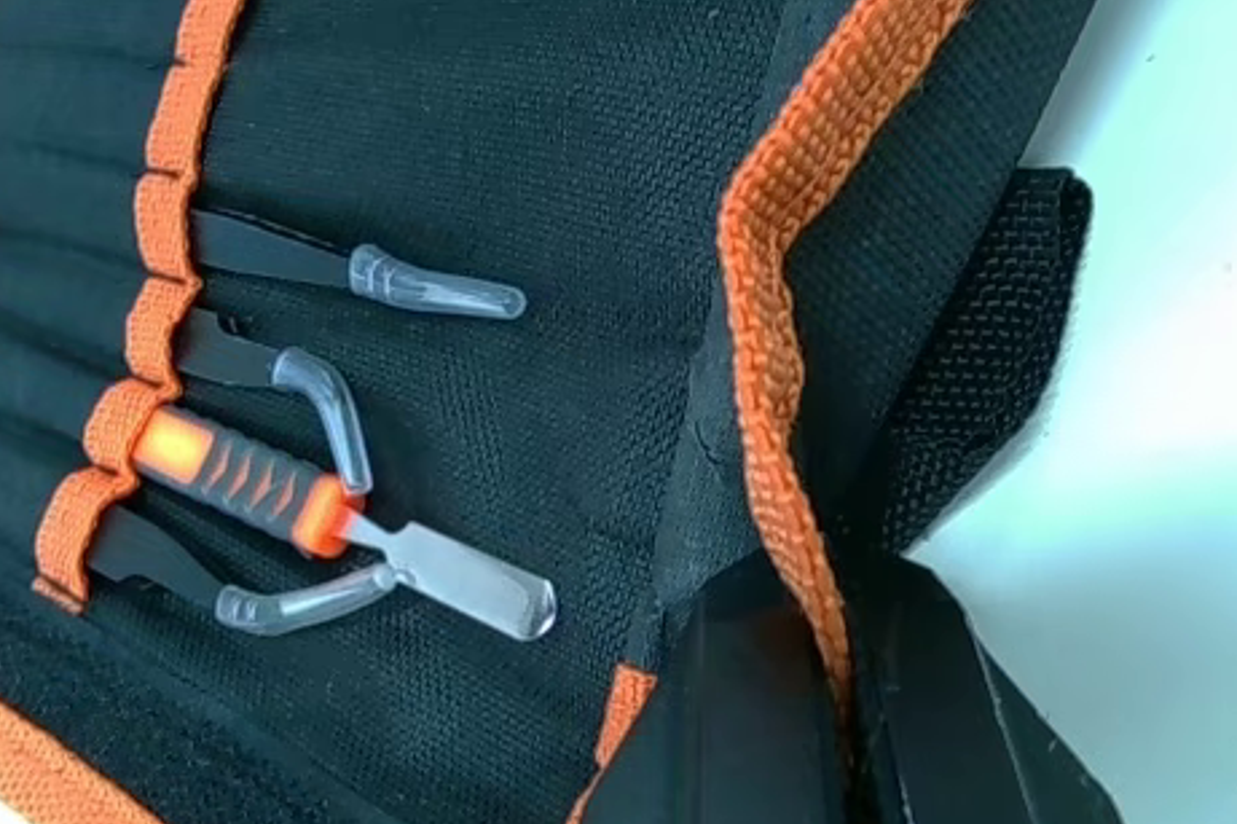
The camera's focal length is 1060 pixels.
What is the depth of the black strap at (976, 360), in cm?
9.5
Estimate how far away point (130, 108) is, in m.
0.156
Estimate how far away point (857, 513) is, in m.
0.099
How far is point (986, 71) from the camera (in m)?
0.090
